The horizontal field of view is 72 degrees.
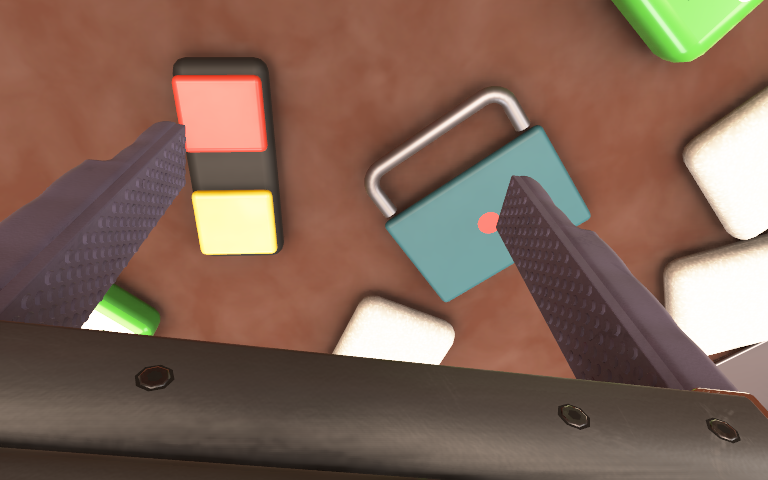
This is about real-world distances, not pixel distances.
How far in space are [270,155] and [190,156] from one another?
0.158 feet

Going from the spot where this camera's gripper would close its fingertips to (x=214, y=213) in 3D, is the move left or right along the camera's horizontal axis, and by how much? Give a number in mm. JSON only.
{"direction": "left", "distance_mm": 94}

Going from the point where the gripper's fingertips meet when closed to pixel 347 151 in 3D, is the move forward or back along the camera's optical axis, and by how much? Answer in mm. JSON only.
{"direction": "forward", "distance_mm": 140}

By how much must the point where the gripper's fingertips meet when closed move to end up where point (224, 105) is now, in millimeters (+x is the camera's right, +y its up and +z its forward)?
(-78, 53, 96)

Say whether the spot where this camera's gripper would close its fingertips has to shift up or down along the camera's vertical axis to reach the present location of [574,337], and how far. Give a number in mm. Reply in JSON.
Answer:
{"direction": "down", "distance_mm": 50}

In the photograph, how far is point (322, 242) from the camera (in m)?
0.376

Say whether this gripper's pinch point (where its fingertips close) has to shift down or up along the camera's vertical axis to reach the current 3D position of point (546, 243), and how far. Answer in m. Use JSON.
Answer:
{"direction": "down", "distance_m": 0.025}

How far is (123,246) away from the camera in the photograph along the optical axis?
0.145m

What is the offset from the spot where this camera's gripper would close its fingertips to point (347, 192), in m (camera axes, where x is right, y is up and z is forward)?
(-0.012, 0.009, 0.153)

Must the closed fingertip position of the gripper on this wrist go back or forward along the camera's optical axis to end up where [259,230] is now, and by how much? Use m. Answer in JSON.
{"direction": "forward", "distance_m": 0.134}

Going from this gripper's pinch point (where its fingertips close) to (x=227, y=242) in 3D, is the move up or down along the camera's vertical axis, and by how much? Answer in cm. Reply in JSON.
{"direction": "down", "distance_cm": 2.5}

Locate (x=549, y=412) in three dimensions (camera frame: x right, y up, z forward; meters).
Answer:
(0.024, -0.025, 0.077)

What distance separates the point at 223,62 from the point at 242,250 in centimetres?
11.7

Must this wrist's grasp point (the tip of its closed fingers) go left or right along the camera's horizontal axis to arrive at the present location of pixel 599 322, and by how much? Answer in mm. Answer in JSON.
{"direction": "right", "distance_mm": 67}

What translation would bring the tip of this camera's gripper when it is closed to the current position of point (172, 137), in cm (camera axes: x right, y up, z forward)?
(-5.8, 1.1, -2.8)

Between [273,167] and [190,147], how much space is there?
0.164ft

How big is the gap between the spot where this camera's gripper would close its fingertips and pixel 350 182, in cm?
15.1

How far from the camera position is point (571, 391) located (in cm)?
8.2

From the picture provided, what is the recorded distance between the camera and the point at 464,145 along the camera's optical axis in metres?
0.348

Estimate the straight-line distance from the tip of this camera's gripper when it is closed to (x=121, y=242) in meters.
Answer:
0.089
